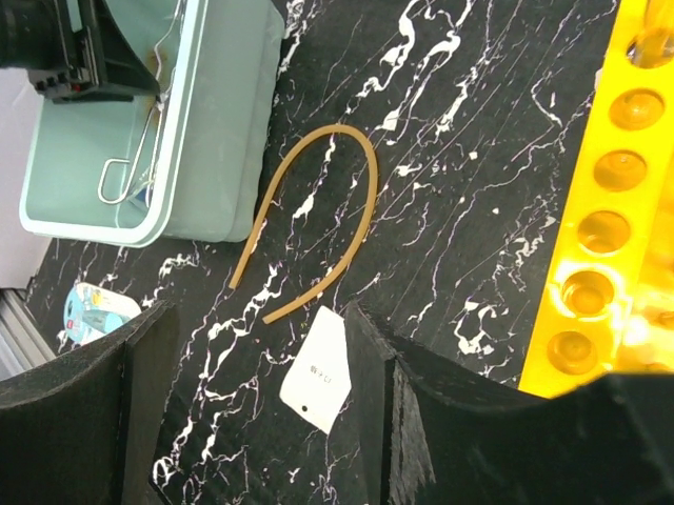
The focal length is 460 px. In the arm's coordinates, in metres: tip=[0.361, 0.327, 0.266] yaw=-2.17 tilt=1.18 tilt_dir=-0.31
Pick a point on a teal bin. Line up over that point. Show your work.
Teal bin: pixel (218, 47)
Where the gripper would land: (453, 335)
Gap right in the picture ~ -0.135 m
Gap up in the picture ~ 0.233 m
Picture right, in the arm's axes = (cos(yaw), sin(yaw)) = (cos(-2.17), sin(-2.17)) = (-0.564, -0.826)
Picture up, in the arm's axes = (-sin(yaw), cos(yaw)) = (0.826, -0.564)
Move = gap right * picture right + gap up * picture up = -0.135 * (-0.564, -0.826) + 0.233 * (0.826, -0.564) = (0.269, -0.020) m
Target = tip + move = (0.361, 0.327) + (0.269, -0.020) = (0.630, 0.307) m
Distance to move = sqrt(0.269**2 + (-0.020)**2) = 0.270 m
Lined up before moving (within 0.02 m)? 0.270 >= 0.02, so no
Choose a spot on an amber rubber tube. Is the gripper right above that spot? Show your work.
Amber rubber tube: pixel (336, 128)
Where the gripper would land: (453, 335)
Gap right in the picture ~ -0.087 m
Gap up in the picture ~ 0.195 m
Picture right, in the arm's axes = (cos(yaw), sin(yaw)) = (cos(-2.17), sin(-2.17)) = (-0.564, -0.826)
Picture up, in the arm's axes = (-sin(yaw), cos(yaw)) = (0.826, -0.564)
Move = gap right * picture right + gap up * picture up = -0.087 * (-0.564, -0.826) + 0.195 * (0.826, -0.564) = (0.210, -0.038) m
Target = tip + move = (0.361, 0.327) + (0.210, -0.038) = (0.571, 0.289) m
Distance to move = sqrt(0.210**2 + (-0.038)**2) = 0.213 m
Lined up (within 0.02 m)? 0.213 >= 0.02, so no
